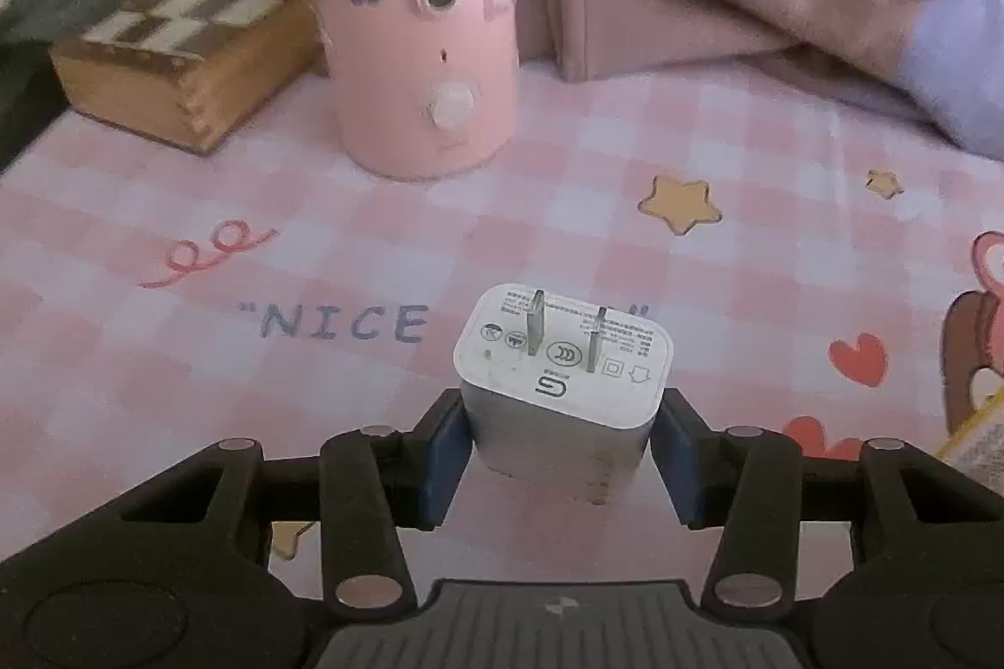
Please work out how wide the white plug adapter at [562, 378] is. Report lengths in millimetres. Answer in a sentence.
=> The white plug adapter at [562, 378] has a width of 39 millimetres.
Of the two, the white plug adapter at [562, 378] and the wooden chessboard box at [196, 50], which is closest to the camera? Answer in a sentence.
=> Depth-wise, of the white plug adapter at [562, 378] and the wooden chessboard box at [196, 50], the nearer is the white plug adapter.
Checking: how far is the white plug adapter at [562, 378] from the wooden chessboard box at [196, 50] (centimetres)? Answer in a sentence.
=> The white plug adapter at [562, 378] and the wooden chessboard box at [196, 50] sit about 26.7 centimetres from each other.
